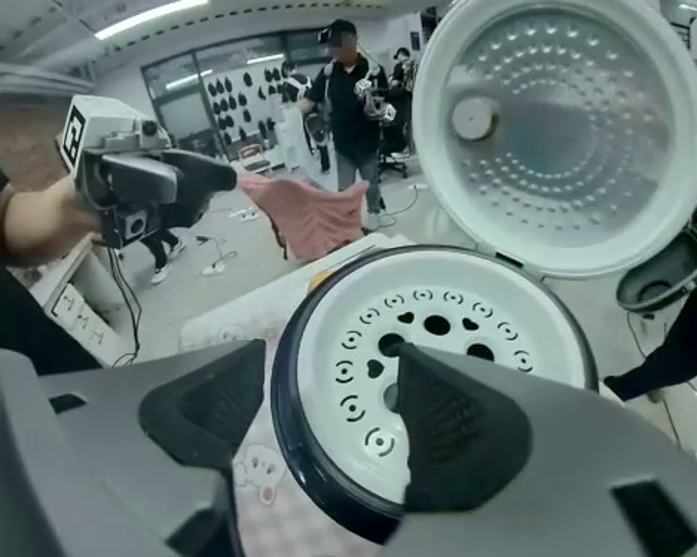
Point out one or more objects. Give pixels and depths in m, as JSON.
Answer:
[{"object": "tray", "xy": [442, 314], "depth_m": 0.228}]

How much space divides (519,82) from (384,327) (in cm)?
25.9

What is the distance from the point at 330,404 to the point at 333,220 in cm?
121.0

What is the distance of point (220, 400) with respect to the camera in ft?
0.218

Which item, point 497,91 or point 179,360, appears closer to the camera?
point 179,360

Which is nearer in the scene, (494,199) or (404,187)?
(494,199)

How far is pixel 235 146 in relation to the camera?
339.4 cm

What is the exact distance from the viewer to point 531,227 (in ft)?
0.604

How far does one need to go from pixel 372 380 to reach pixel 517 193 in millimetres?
219

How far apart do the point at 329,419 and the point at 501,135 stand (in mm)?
281

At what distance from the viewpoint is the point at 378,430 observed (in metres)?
0.158

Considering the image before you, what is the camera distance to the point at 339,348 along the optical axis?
0.206 m

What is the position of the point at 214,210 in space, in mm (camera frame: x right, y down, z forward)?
(-2013, -971, 2922)

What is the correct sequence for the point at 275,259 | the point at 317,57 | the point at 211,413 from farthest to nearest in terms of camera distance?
the point at 317,57, the point at 275,259, the point at 211,413

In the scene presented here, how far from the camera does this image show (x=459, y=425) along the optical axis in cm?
6.5

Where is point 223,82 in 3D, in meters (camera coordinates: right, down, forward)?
(-2.149, -3.285, 2.590)

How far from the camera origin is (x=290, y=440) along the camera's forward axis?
0.449ft

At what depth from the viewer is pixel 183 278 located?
1.916m
